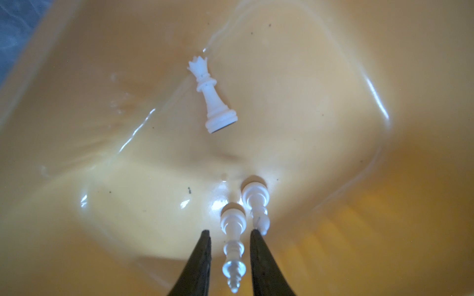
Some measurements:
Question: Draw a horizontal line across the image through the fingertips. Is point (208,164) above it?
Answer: yes

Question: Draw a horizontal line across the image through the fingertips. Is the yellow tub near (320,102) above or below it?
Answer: above

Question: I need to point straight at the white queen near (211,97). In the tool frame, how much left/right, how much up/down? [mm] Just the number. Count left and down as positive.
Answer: 10, -67

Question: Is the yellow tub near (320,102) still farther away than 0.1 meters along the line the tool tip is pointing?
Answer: no

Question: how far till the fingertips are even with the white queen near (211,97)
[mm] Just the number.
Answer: 36

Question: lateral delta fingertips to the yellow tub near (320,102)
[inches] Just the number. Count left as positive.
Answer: -2

